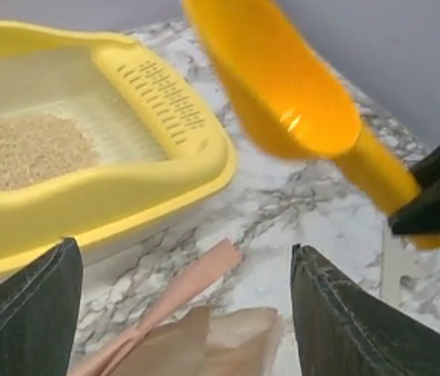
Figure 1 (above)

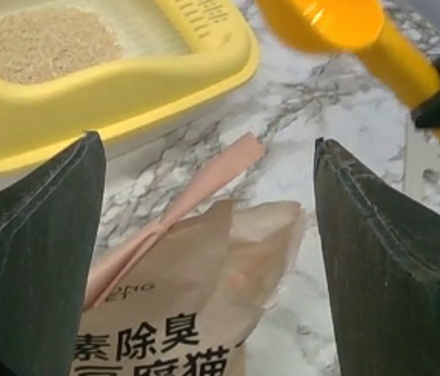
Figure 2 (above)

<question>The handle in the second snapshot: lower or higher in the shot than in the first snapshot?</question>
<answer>higher</answer>
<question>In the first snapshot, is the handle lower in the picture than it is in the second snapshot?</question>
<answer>yes</answer>
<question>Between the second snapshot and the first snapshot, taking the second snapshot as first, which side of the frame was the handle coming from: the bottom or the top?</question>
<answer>the top</answer>
